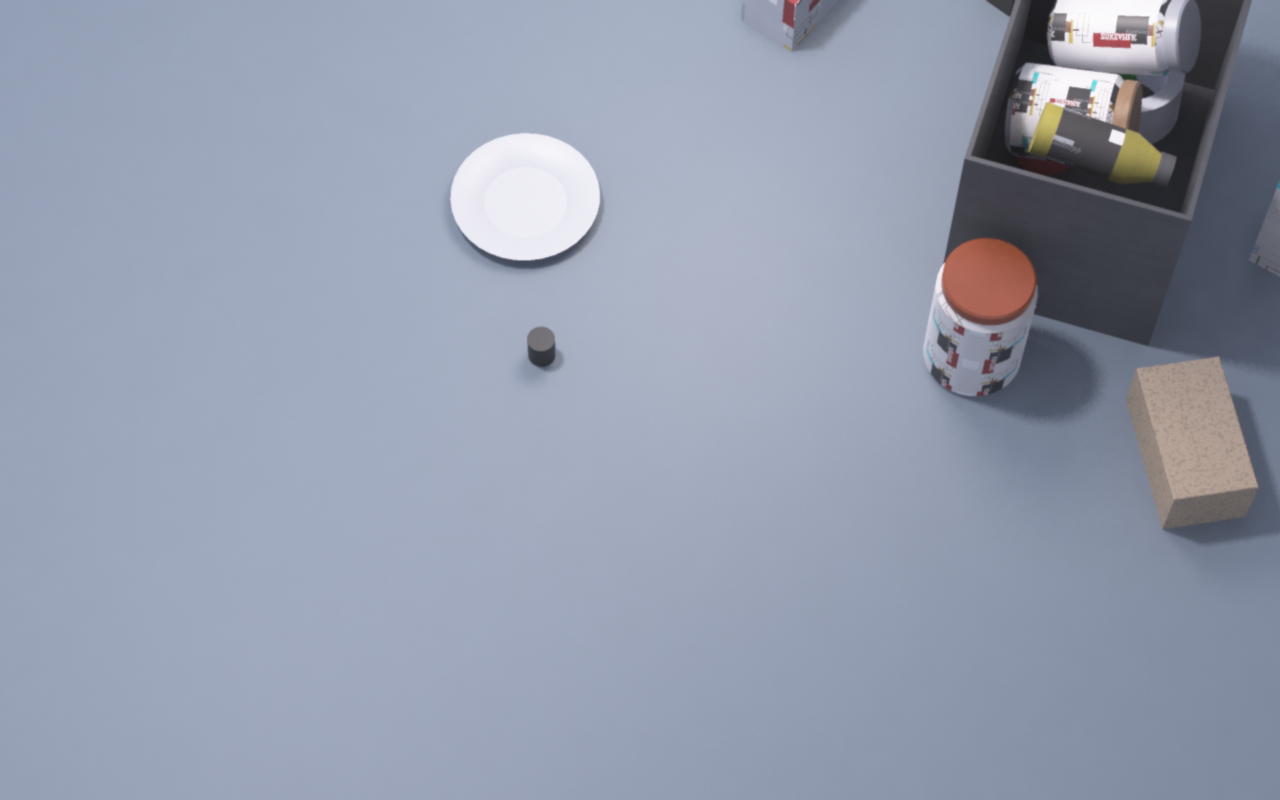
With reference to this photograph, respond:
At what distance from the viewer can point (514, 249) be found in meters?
2.62

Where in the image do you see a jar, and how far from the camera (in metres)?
(1125,35), 2.524 metres

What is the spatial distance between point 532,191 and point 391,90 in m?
0.18

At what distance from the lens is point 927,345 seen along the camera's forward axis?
2.55m

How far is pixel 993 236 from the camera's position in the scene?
99.07 inches

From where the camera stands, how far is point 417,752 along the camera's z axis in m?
2.40

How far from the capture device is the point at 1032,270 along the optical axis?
2464 mm

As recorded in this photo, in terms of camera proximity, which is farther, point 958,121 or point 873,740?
point 958,121

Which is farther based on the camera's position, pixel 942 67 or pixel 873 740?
pixel 942 67

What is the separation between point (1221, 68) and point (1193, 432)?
40.9cm

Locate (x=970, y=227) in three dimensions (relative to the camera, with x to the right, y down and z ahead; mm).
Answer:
(295, -154, 2516)

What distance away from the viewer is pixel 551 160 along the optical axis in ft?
8.76

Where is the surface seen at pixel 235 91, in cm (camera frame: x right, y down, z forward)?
(-39.0, -29.8, 271.7)

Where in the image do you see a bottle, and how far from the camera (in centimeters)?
(1099, 148), 245.7 centimeters

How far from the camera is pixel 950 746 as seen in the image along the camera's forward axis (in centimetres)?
240.7

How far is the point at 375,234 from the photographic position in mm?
2642

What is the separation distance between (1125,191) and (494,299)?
606 millimetres

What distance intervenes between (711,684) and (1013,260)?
0.46m
